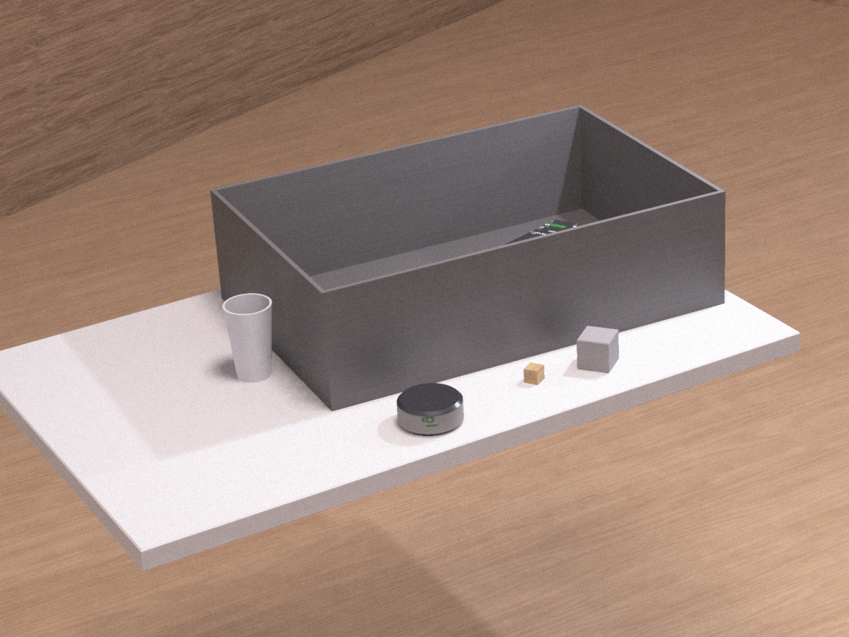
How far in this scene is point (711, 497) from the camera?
4.16m

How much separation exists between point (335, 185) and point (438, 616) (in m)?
1.01

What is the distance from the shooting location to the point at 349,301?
277.0 cm

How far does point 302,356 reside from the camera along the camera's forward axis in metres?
2.88

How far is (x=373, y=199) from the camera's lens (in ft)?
10.47

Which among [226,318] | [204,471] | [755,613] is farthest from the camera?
[755,613]

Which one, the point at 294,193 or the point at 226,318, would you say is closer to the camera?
the point at 226,318

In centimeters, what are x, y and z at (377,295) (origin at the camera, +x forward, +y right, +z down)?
(278.6, -6.0, -2.9)

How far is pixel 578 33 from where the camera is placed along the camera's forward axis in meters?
6.64

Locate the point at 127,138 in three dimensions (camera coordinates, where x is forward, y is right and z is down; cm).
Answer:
(585.4, -79.8, -48.4)

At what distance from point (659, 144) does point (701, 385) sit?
53.72 inches

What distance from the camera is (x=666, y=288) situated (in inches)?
117.62

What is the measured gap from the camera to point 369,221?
3.20 metres

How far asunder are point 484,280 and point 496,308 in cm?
4.6

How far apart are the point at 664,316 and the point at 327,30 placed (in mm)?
3512

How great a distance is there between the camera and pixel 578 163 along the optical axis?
3.33 metres

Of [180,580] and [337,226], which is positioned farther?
[180,580]
